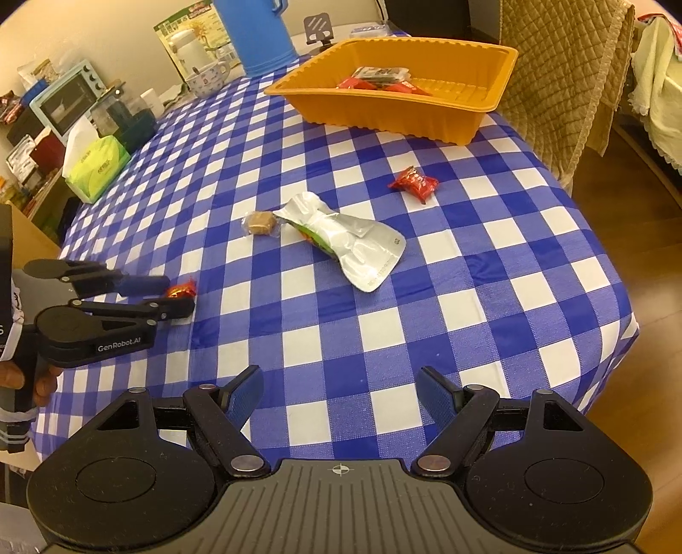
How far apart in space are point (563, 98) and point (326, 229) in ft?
2.488

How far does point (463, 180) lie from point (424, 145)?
67 millimetres

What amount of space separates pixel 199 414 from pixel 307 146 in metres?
0.345

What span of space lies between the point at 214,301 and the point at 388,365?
16.1 cm

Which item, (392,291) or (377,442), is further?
(392,291)

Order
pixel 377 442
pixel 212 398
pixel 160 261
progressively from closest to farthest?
pixel 212 398 → pixel 377 442 → pixel 160 261

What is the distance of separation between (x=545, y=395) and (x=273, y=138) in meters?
0.417

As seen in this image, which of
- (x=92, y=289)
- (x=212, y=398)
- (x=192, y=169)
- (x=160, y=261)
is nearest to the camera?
(x=212, y=398)

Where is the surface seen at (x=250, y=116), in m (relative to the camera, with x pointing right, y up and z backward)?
(-0.145, 0.290, -0.445)

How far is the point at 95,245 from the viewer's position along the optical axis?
1.296 ft

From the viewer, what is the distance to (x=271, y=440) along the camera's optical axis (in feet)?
0.634

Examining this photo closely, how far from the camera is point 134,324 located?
0.594ft

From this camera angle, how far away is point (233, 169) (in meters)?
0.367

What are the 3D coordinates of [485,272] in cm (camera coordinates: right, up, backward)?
(10.5, 1.6, -21.4)

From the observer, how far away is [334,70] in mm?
389

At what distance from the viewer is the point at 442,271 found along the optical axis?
0.224 meters

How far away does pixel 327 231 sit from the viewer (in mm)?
239

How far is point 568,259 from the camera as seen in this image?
0.656 feet

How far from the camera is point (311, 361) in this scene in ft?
0.706

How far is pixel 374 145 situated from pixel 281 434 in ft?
0.962

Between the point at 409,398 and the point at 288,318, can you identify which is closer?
the point at 409,398

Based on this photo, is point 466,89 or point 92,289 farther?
point 466,89

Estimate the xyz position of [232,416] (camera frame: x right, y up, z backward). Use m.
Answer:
(-0.034, -0.038, -0.091)
